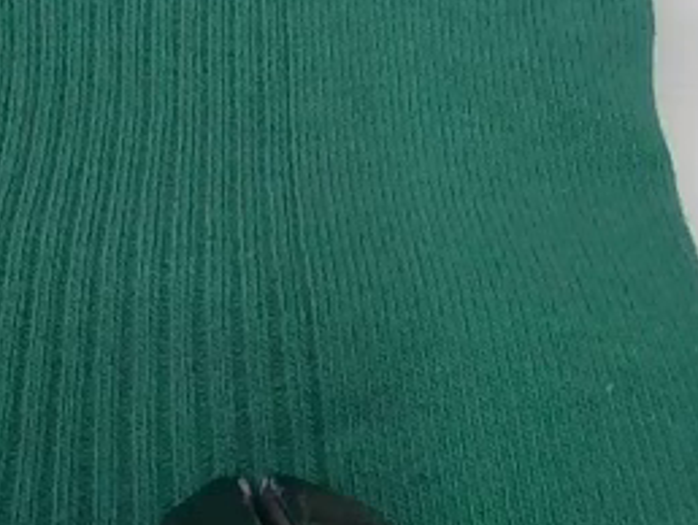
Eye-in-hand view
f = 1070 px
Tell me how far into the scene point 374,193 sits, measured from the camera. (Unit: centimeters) ~11.6 centimeters
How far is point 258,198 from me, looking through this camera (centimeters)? ~11.4 centimeters
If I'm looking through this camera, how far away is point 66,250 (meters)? ~0.107 meters
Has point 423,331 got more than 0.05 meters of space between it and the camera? Yes
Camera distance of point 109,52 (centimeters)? ~12.3 centimeters
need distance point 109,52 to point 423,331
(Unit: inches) ~1.9 inches
